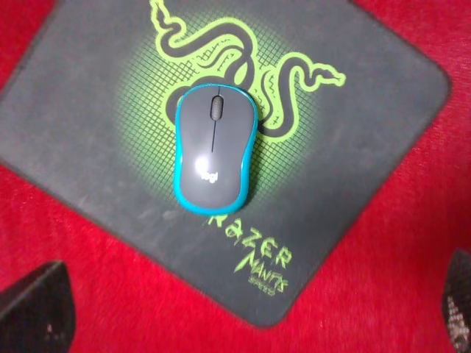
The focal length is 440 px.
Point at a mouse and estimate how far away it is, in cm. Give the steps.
Position in the image: (216, 115)
Endpoints: (214, 216), (217, 84)
Apparent span = sqrt((217 - 214)^2 + (216 - 84)^2) = 132 px
Physical span ≈ 9.4 cm
Depth = focal length * physical span / apparent span = 440 * 9.4 / 132 = 31.3 cm
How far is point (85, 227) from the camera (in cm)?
34.8
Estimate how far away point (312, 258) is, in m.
0.350
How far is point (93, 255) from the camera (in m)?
0.350
